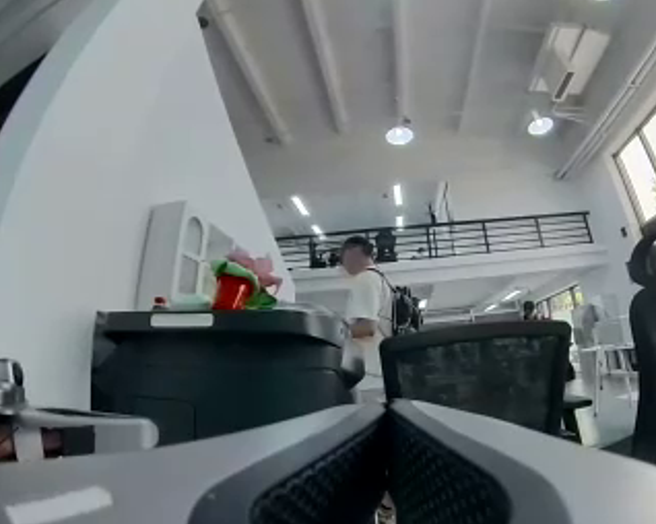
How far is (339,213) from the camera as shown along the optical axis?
20.748ft

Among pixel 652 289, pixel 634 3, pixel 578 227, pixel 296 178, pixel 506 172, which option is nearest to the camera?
pixel 652 289

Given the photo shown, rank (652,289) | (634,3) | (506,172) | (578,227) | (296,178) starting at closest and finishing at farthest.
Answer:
1. (652,289)
2. (634,3)
3. (578,227)
4. (506,172)
5. (296,178)

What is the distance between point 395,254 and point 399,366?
527.6 cm

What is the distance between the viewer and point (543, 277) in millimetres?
4842

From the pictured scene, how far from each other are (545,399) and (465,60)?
5539 millimetres

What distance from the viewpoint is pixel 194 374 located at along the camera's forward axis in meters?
0.580

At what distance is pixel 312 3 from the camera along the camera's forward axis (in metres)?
3.785

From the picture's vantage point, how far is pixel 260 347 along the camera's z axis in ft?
1.922

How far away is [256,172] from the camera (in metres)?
6.713

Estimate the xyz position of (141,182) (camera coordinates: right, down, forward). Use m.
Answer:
(-1.247, -0.506, 1.955)

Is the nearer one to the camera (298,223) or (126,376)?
(126,376)

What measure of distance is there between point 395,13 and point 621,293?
594.3 cm

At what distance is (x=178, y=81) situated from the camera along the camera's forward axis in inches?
90.43

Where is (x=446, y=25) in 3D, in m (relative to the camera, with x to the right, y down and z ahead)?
(1.678, -3.651, 3.839)

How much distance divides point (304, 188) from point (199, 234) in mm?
4428

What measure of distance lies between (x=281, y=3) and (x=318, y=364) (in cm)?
518.8

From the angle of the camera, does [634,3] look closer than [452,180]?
Yes

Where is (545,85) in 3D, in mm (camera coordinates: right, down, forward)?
(3340, -2834, 3757)

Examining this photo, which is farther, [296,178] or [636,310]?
[296,178]

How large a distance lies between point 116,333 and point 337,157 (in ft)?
20.371

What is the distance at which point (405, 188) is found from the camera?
606.9 cm

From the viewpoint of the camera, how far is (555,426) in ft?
2.115
